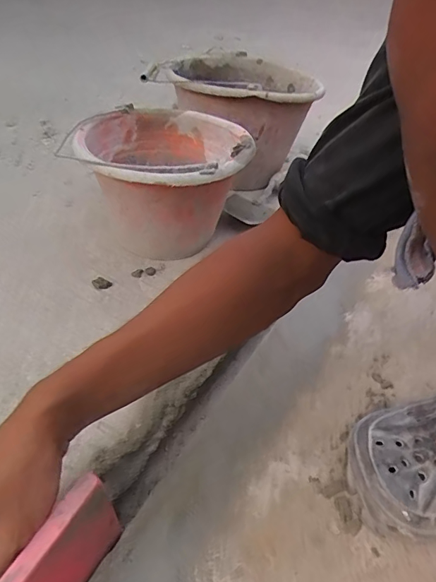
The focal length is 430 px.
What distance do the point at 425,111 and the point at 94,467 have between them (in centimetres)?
38.6

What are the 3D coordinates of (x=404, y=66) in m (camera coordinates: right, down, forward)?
(0.063, -0.076, 0.146)

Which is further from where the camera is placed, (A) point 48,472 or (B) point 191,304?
(B) point 191,304

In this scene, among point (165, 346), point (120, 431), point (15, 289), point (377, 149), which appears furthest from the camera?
point (15, 289)

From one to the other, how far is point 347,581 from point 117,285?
42.6 cm

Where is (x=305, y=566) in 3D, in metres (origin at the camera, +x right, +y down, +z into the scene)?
(0.068, 0.214, 0.339)

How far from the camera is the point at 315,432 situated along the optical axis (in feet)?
1.438

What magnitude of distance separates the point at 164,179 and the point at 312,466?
356mm

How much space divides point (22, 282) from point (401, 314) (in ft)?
1.675

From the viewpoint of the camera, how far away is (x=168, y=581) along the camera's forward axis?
12.89 inches

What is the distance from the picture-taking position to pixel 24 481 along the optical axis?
0.275 m

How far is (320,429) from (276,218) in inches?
8.65

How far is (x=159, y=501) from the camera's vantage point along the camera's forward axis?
0.377 m

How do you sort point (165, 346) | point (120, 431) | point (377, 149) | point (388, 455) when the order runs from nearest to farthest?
point (377, 149) < point (165, 346) < point (388, 455) < point (120, 431)

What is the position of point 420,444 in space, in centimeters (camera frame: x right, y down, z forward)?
(18.0, 13.6, 38.6)

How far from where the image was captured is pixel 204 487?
392 millimetres

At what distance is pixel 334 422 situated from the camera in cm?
44.7

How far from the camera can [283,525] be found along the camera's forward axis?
36.4 cm

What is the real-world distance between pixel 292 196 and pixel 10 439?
26.0 cm

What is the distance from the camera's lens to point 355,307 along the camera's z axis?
59.9cm

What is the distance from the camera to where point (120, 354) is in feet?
1.036

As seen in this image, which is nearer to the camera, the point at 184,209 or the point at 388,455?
the point at 388,455

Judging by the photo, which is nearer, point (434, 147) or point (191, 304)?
point (434, 147)
